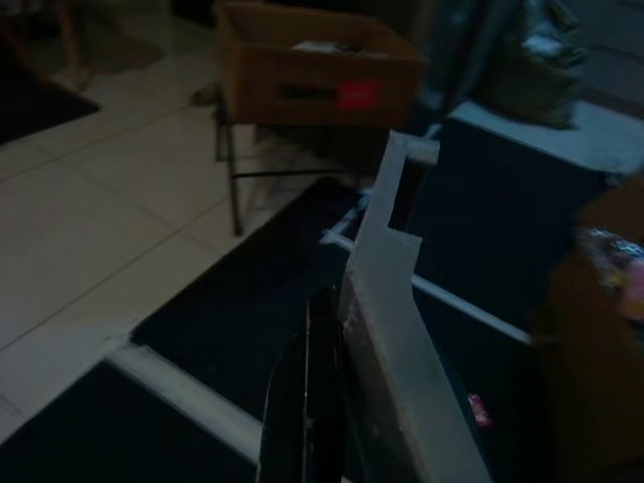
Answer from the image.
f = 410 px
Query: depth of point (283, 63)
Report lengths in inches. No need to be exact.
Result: 34
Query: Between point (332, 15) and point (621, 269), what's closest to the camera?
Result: point (621, 269)
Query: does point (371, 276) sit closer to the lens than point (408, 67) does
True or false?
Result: true
